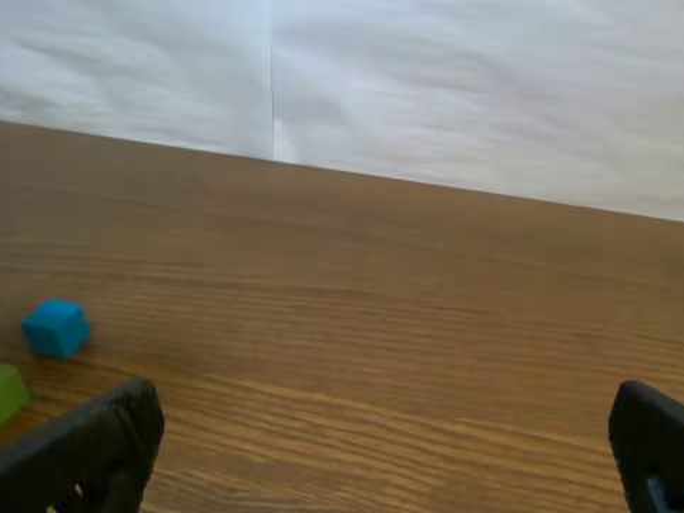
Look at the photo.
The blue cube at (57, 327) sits 0.329 m from the camera.
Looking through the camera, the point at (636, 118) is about 0.522 m away.
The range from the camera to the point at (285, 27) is 0.565 m.
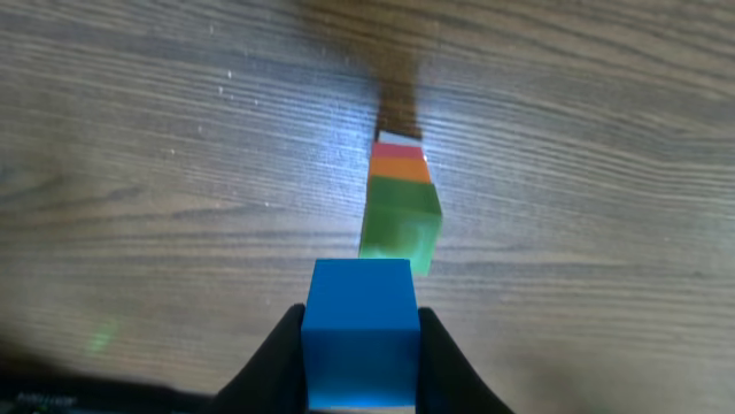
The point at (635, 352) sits 0.293 m from the camera.
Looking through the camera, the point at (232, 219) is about 0.248 m away.
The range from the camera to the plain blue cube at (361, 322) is 0.079 m.
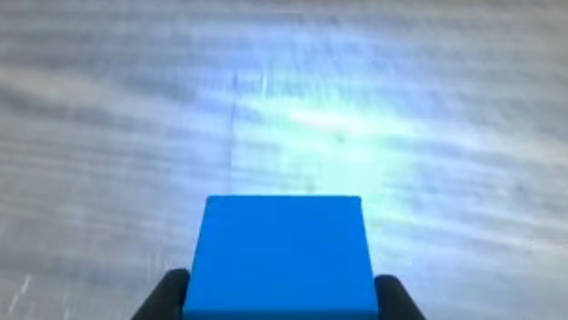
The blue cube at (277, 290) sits 0.082 m from the camera.
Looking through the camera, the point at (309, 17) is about 0.192 m away.
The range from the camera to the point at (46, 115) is 0.208 m.
